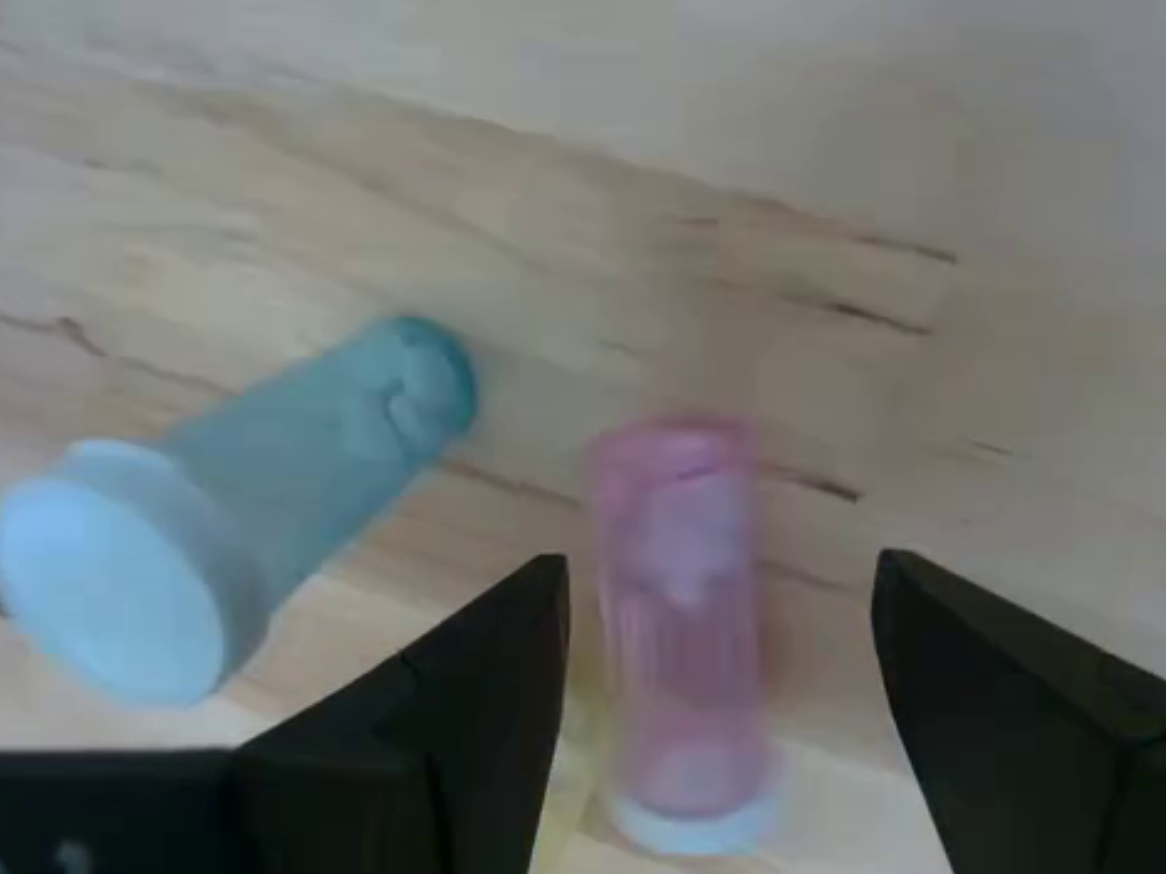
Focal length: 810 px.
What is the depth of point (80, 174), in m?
0.127
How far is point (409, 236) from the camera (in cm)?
11.8
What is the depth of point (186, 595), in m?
0.069
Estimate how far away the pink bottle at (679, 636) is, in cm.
12.5
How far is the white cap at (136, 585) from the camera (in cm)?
7.0
